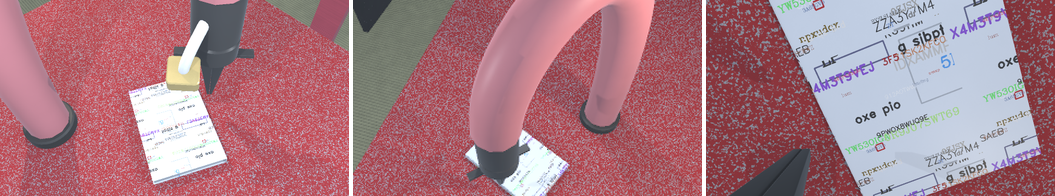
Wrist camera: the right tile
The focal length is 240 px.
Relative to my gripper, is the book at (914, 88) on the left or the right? Right.
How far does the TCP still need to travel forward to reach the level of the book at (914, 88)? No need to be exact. 3 cm.
